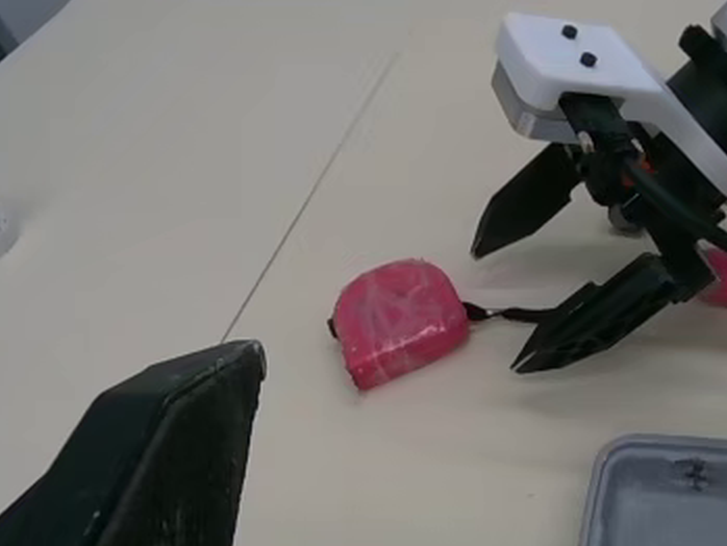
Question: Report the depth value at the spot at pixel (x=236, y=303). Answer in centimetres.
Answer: 44.4 centimetres

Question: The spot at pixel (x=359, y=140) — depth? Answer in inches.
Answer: 20.4 inches

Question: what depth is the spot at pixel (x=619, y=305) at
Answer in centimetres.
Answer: 29.3 centimetres

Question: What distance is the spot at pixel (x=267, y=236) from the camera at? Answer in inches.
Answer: 18.7 inches

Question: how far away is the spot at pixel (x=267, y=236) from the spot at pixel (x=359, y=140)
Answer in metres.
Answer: 0.090 metres

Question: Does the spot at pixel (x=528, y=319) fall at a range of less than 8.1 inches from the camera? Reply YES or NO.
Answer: NO

